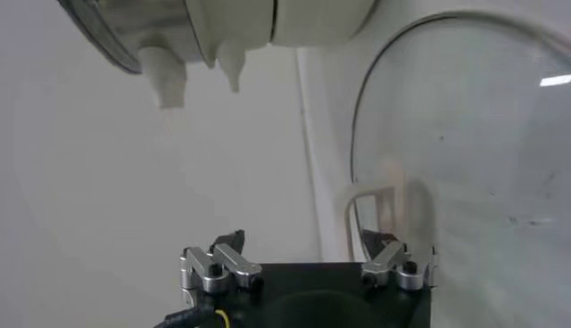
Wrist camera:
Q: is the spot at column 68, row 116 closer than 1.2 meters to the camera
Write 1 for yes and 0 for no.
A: 1
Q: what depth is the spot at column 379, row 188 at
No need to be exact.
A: 0.30 meters
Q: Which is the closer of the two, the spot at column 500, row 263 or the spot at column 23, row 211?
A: the spot at column 500, row 263
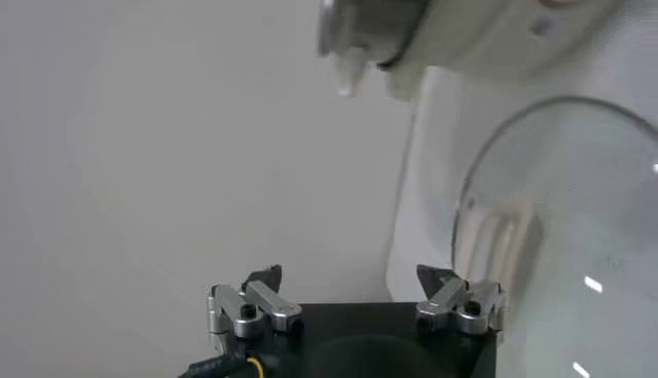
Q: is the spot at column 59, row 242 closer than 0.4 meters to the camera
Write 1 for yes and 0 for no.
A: 0
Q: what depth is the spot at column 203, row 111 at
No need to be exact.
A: 0.64 meters
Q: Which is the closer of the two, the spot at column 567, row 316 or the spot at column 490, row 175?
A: the spot at column 567, row 316
